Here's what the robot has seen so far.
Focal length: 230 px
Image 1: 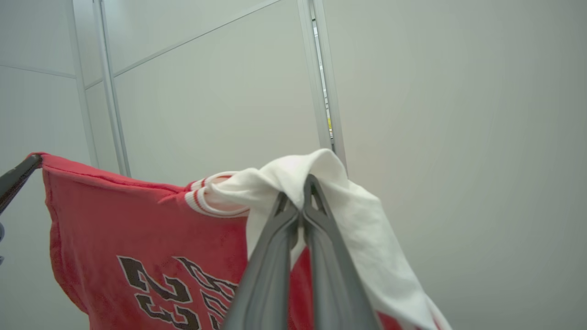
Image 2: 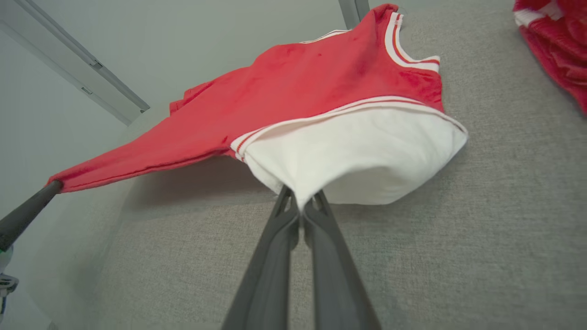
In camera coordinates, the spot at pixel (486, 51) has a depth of 7.4 in.
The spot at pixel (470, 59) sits 7.5 in from the camera.
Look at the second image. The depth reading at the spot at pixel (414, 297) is 4.7 in.
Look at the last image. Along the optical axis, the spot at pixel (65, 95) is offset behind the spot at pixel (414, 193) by 25.5 in.
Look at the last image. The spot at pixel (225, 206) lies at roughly 8.6 in from the camera.
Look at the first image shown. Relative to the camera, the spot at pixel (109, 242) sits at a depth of 8.3 in.
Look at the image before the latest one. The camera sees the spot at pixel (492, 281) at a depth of 19.1 in.
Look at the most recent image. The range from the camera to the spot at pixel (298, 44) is 13.8 in.
